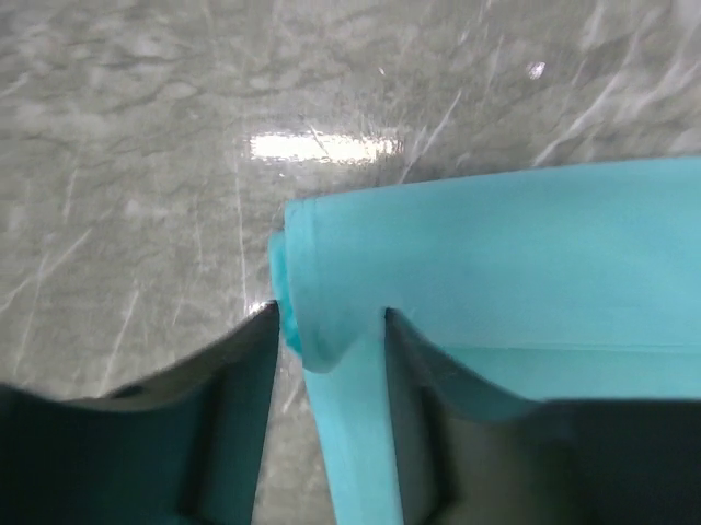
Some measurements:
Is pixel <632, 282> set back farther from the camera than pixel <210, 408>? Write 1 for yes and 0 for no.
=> 1
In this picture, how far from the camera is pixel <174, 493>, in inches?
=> 2.6 in
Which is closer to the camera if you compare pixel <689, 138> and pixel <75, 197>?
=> Pixel <689, 138>
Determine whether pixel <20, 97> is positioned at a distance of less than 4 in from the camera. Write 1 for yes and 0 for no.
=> 0
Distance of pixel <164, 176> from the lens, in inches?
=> 8.5 in
